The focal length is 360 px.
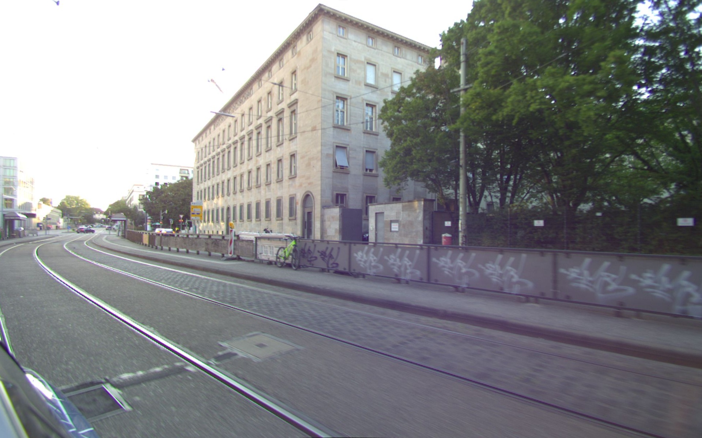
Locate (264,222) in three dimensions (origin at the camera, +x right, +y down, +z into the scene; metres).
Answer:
(-9.54, 0.52, 42.89)

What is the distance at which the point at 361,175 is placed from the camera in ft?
112

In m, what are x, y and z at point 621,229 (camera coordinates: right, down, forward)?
(10.59, 0.43, 13.97)

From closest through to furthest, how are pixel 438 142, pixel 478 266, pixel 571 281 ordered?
pixel 571 281 → pixel 478 266 → pixel 438 142

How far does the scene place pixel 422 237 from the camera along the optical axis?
2132 centimetres

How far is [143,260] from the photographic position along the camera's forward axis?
16.9 meters

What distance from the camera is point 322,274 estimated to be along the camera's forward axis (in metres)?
10.5

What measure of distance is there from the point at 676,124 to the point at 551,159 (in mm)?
9669

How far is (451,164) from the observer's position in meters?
19.3

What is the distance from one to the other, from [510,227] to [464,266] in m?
11.4

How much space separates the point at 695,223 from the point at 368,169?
2499 centimetres

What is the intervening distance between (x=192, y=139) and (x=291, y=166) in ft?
168

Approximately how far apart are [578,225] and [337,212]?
59.0 feet

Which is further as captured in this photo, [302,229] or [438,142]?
[302,229]

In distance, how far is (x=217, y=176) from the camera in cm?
6225

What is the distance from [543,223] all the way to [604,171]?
3.38 meters

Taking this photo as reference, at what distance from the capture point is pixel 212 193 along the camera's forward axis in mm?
65290

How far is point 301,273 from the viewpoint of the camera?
10510 millimetres

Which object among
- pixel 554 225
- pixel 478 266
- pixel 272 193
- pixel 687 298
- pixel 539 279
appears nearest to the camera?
pixel 687 298

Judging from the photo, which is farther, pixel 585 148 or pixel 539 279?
pixel 585 148

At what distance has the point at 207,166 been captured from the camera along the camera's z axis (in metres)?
68.8

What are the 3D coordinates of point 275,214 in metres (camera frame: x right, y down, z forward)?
(-7.75, -0.39, 40.20)

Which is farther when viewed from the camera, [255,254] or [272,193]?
[272,193]
